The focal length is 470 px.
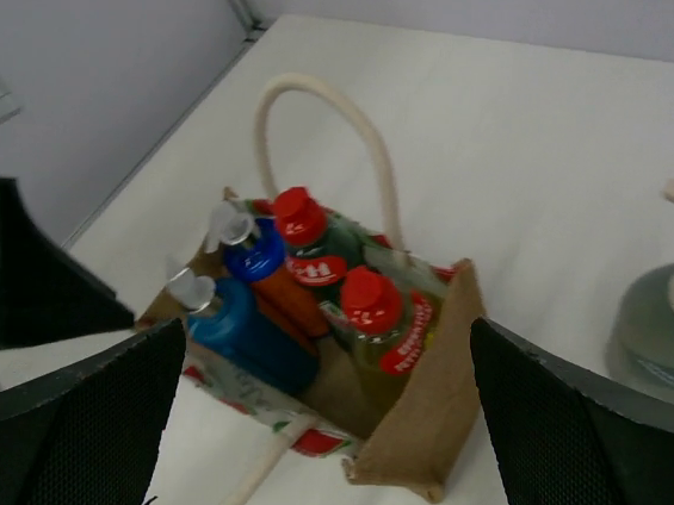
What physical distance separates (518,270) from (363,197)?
0.622ft

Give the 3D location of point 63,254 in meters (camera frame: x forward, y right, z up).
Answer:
(0.293, -0.172, -0.001)

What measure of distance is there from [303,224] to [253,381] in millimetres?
151

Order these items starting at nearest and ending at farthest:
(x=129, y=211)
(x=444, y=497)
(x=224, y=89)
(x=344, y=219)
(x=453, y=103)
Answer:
(x=344, y=219), (x=444, y=497), (x=453, y=103), (x=129, y=211), (x=224, y=89)

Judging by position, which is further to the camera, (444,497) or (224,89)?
(224,89)

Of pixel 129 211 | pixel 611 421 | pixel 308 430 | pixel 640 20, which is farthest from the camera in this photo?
pixel 129 211

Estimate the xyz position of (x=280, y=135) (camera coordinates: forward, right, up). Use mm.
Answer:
(636, -76, 159)

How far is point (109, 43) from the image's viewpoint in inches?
27.69

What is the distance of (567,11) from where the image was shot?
49.7cm

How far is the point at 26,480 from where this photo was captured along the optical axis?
7.2 centimetres

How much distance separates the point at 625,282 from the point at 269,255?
29.2cm

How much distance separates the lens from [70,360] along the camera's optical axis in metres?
0.559

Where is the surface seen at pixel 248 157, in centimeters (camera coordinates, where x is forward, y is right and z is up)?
(63.6, -12.0, 12.8)

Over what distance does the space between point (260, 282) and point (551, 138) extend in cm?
33.5

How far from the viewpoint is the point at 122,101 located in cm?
74.5

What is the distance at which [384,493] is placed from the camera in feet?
1.195

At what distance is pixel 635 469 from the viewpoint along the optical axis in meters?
0.068

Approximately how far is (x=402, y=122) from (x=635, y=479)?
0.535 meters

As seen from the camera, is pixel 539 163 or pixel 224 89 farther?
pixel 224 89

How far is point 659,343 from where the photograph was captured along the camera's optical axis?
0.827 ft

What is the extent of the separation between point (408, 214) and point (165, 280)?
30.6 centimetres

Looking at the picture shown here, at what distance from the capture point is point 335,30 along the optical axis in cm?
71.4

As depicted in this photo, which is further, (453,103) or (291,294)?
(453,103)
